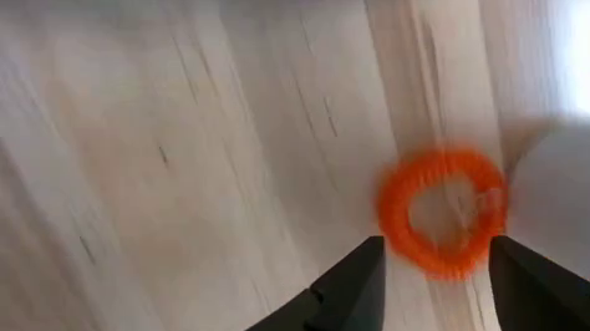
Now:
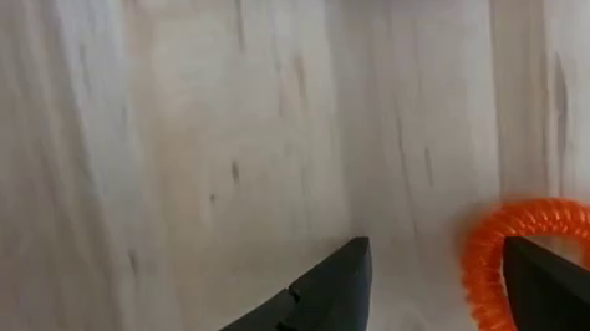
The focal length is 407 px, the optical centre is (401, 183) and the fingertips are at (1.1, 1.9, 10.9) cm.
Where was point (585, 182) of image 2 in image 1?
[459, 118]
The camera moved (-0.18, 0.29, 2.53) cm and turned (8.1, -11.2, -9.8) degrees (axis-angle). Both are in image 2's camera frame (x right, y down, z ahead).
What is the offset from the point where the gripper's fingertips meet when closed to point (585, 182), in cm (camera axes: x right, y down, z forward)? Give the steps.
Same point in image 1: (459, 118)
Lens distortion: small
Without the rotation = (459, 118) rotated by (-8.1, 11.2, 9.8) degrees = (548, 192)
Shift in x = 548 - 585 = -37 px
Pixels from centre = 548 - 401 = 147 px
Depth = (focal length * move right - pixels from centre * move ahead) / shift = (407 * (-0.18) - 147 * 2.53) / (-37) = (-73.26 - 371.91) / (-37) = -445.17 / (-37) = 12.0 cm
Right of the camera = (x - centre x) * depth / focal length = (585 - 401) * 12.0 / 407 = 5.4 cm
Down from the camera = (y - centre y) * depth / focal length = (182 - 183) * 12.0 / 407 = 0.0 cm
From the fingertips = (right, down, depth) - fingertips = (5.4, 0.0, 12.0) - (1.1, 1.9, 10.9) = (4.3, -1.9, 1.1) cm
Would the fingertips close on that exact spot? no
